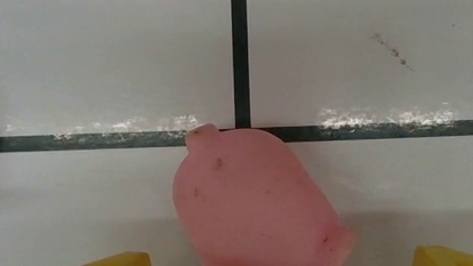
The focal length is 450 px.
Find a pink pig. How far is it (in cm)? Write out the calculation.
Pixel: (272, 242)
Edges: (191, 243), (326, 201)
Apparent size = sqrt((326 - 191)**2 + (243 - 201)**2) = 141 px
Real size ~ 3.0 cm
Depth = focal length * real size / apparent size = 450 * 3.0 / 141 = 9.6 cm
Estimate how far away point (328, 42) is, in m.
0.11
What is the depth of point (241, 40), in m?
0.11
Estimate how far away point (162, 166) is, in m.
0.11
